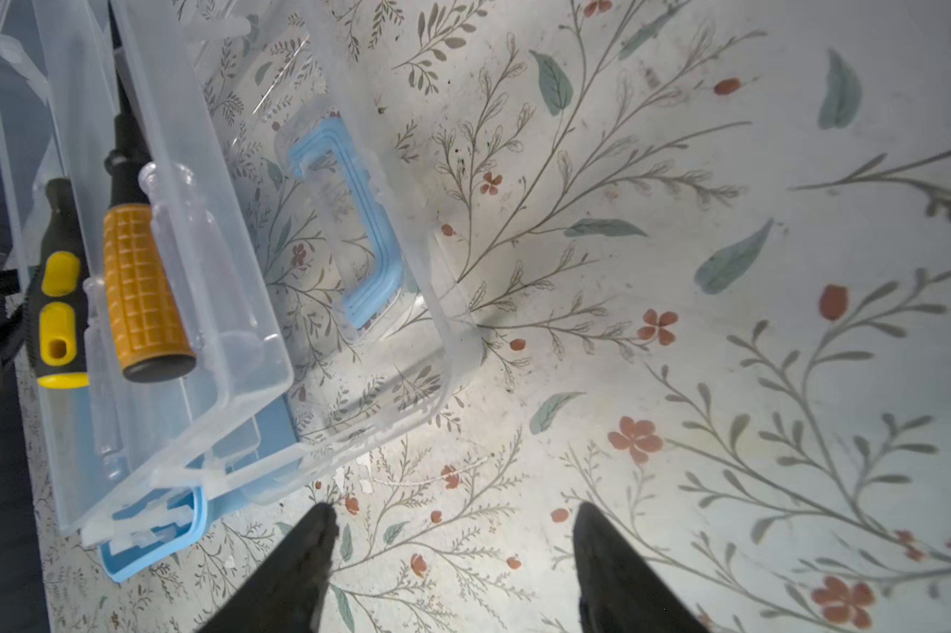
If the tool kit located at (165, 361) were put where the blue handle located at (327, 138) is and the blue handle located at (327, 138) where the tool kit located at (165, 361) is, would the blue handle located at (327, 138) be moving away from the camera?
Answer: no
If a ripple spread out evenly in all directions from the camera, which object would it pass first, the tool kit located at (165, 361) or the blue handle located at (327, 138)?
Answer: the tool kit
